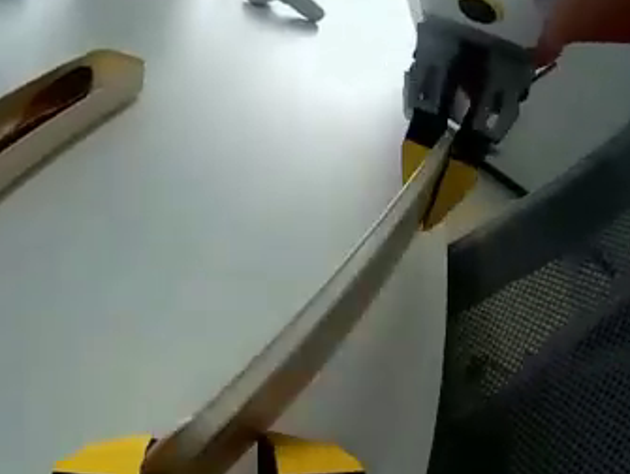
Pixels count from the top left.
I'd like to know which is nearer the camera: the white table at <108, 249> or pixel <6, 301>.
A) pixel <6, 301> B) the white table at <108, 249>
A
i need the depth for pixel <328, 17>
A) 24.5in B) 13.0in
A
How much further from the camera does pixel <555, 268> appear to be than pixel <42, 123>?
A) 1.5in B) 0.4in C) 0.8in
A
How far does the camera sit from pixel <230, 209>?
A) 27.6in B) 8.5in C) 4.7in D) 15.3in
B
If I'm looking through this camera, how far away is pixel <117, 189>?
A) 16.0in B) 7.7in
B
Work out how far pixel <523, 264> is from the camera's viewpoint.
A) 34.8in B) 18.4in C) 9.7in D) 65.8in
C
